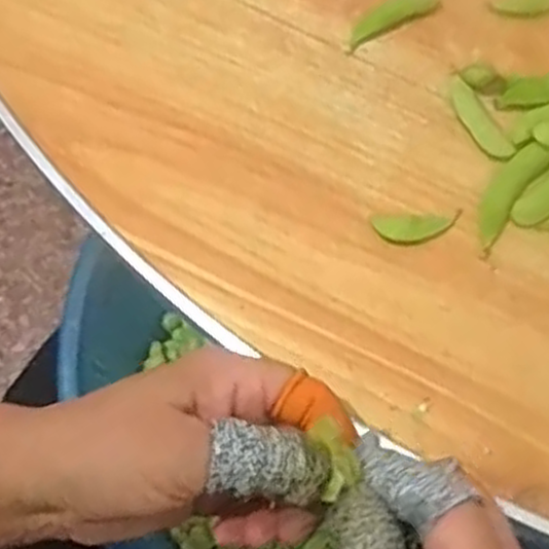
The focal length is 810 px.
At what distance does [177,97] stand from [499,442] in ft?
0.674

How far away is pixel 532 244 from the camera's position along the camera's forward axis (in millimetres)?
332

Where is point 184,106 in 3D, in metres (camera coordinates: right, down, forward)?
(-0.039, -0.074, 0.370)

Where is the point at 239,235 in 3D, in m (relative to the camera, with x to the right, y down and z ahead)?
(-0.014, -0.016, 0.346)

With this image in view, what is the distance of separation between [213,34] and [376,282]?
14.2 centimetres

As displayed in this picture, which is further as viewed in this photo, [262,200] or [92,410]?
[262,200]

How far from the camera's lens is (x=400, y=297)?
330mm

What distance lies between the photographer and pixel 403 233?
0.332 m

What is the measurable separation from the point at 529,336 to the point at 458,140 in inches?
3.69

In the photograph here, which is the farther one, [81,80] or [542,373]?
[81,80]

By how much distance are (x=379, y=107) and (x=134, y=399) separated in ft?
0.571

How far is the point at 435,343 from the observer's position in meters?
0.322

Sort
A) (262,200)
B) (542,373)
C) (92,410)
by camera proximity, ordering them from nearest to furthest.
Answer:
(92,410) → (542,373) → (262,200)

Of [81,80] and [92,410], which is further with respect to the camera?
[81,80]

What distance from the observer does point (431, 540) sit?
0.228 metres

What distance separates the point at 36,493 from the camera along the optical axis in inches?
10.61

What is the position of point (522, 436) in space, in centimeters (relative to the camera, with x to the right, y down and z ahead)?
(9.8, 6.4, 30.5)

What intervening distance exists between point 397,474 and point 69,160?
20.6cm

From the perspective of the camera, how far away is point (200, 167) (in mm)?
360

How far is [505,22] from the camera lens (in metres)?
0.372

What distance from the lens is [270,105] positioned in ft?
1.203

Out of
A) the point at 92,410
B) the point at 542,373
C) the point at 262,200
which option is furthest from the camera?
the point at 262,200

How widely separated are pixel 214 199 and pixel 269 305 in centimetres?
5.4
